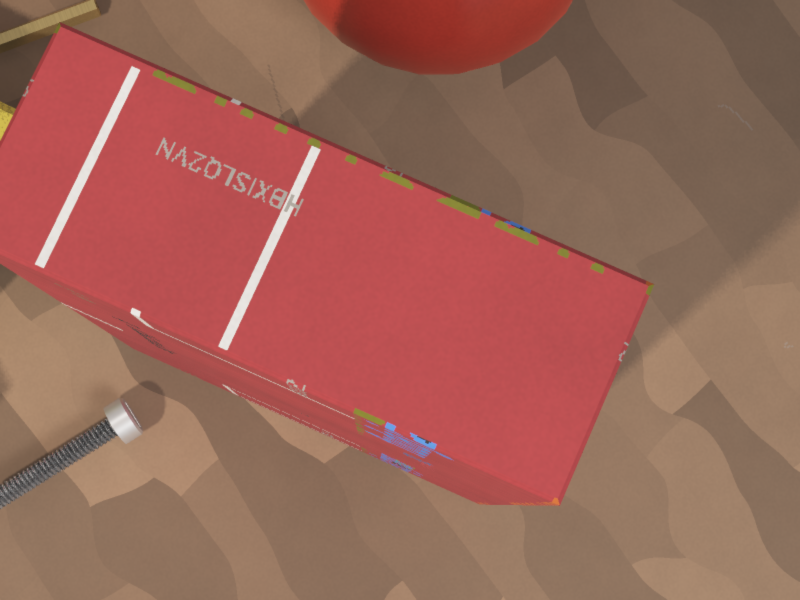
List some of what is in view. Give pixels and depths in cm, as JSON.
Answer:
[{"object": "bolt", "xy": [74, 450], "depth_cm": 38.8}]

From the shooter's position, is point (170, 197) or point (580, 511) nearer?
point (170, 197)

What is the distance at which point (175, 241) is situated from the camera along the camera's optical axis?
228 mm

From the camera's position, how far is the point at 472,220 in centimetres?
22.9

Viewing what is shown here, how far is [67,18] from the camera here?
406 millimetres

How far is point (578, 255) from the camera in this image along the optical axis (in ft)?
0.75

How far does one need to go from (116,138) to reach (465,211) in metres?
0.06

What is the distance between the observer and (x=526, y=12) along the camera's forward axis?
35.8cm

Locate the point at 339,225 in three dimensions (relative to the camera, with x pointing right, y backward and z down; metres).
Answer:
(-0.009, -0.229, -0.012)

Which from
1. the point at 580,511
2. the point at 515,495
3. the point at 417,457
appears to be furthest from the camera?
the point at 580,511

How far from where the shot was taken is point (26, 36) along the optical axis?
406mm

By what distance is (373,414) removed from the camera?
0.23m

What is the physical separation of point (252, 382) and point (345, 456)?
0.12 m

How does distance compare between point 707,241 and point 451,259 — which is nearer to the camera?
point 451,259

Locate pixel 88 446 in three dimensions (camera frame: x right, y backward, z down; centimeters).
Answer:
(-8.2, -38.8, 3.8)

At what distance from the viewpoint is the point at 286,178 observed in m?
0.23
